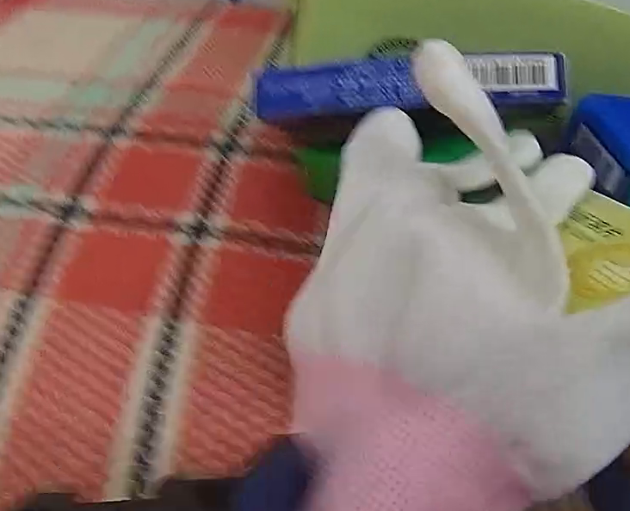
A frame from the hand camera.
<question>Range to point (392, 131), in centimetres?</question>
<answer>18.8 centimetres</answer>
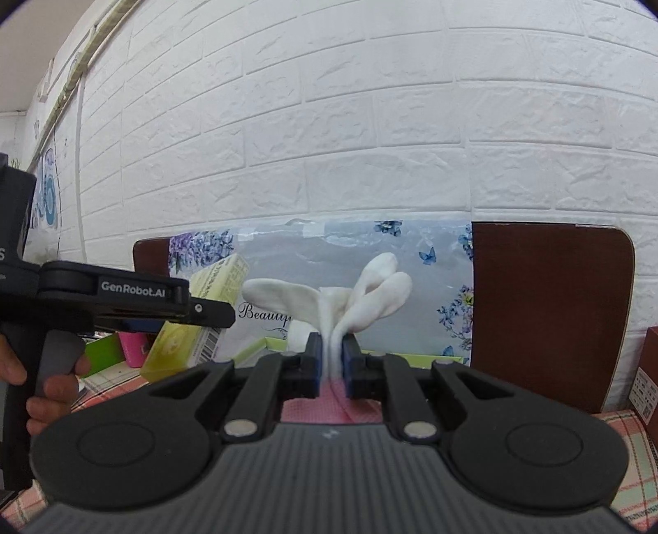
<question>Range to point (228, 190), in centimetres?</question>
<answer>44.4 centimetres</answer>
